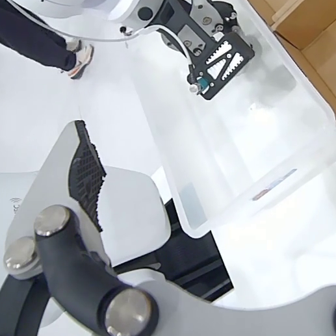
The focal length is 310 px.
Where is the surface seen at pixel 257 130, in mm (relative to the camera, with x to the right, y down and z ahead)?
(110, -46, 397)

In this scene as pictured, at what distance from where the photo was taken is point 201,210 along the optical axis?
373 millimetres

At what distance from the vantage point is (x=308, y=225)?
34.2 cm

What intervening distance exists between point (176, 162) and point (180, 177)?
0.94 inches

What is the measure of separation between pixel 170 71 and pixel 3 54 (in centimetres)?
410.3

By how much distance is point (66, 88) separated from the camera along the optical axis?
2.617 m

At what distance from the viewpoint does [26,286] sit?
92 mm

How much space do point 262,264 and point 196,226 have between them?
108 mm

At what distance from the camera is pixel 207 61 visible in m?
0.301

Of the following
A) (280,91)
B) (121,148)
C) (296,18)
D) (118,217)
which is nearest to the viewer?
(296,18)

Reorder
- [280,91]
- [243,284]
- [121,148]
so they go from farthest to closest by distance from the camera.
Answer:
1. [121,148]
2. [243,284]
3. [280,91]

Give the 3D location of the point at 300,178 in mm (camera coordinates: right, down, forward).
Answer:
(146, 17, 348)

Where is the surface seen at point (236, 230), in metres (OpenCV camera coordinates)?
(0.084, 0.082, 0.421)

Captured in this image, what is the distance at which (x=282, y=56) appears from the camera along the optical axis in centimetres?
27.1

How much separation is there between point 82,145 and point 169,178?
266 mm

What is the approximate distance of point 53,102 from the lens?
2745 millimetres

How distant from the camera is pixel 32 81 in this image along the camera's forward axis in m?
3.170

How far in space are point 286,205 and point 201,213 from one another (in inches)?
3.90

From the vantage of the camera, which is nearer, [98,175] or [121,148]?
[98,175]

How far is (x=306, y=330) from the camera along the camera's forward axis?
0.187 feet

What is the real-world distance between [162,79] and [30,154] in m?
2.640

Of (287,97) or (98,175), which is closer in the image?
(98,175)
